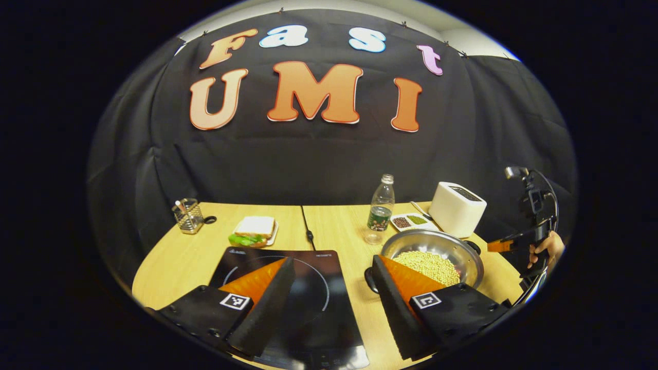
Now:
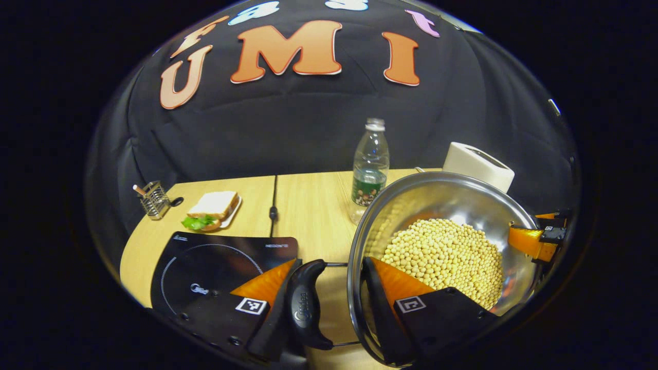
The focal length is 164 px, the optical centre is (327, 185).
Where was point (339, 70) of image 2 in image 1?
[357, 119]
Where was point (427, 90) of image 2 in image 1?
[424, 135]
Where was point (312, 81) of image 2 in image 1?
[336, 128]
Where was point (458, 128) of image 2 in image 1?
[448, 164]
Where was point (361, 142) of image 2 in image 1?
[377, 190]
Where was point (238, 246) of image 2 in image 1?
[293, 257]
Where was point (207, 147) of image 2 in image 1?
[237, 175]
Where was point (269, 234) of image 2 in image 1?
[312, 249]
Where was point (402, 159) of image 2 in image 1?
[400, 195]
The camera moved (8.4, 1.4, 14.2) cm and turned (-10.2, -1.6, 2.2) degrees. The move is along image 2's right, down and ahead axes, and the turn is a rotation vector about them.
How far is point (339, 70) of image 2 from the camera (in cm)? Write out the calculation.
Same point in image 1: (357, 119)
Lens distortion: too large to triangulate
Depth ≈ 38.4 cm
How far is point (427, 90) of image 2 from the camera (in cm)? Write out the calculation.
Same point in image 1: (424, 135)
Lens distortion: too large to triangulate
Depth ≈ 42.3 cm
